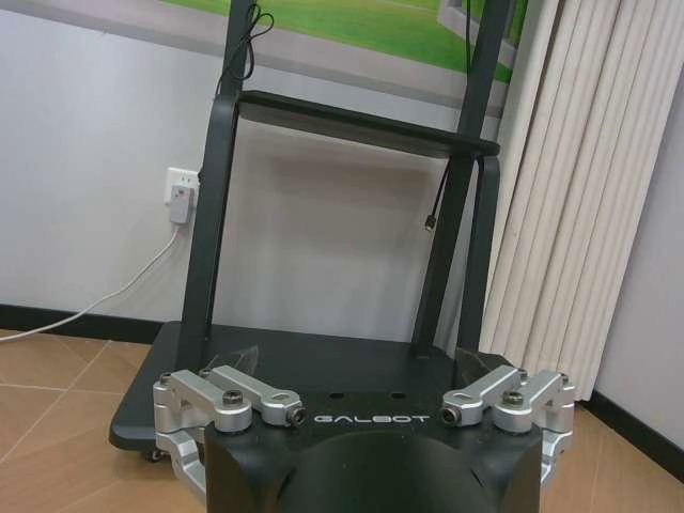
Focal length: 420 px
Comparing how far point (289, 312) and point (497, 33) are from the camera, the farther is point (289, 312).
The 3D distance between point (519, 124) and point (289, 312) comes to 69.1 cm.
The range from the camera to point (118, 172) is 92.7 cm.
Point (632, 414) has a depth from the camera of 96.3 cm.
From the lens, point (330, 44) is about 93.0 cm away.
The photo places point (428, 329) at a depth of 99.8 cm.
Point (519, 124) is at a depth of 90.6 cm.
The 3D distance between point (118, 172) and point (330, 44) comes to 55.6 cm.
